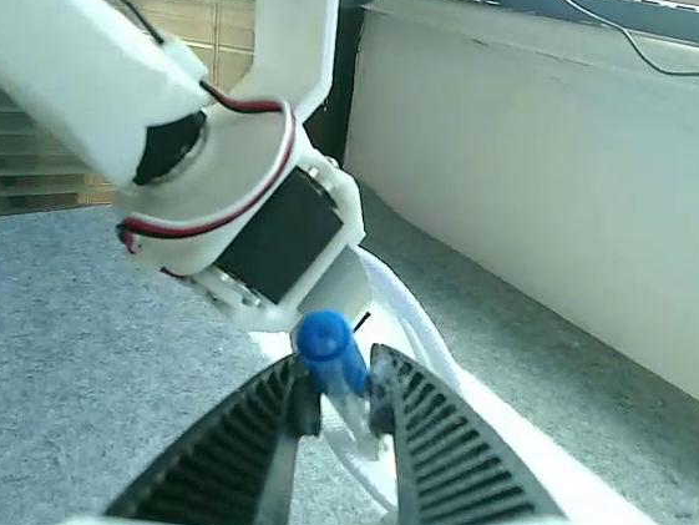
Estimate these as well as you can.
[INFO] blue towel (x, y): Not found
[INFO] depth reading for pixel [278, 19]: 16.0 centimeters
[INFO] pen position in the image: [332, 349]
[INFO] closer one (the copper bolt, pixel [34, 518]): Not in view
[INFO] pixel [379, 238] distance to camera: 67.1 centimeters
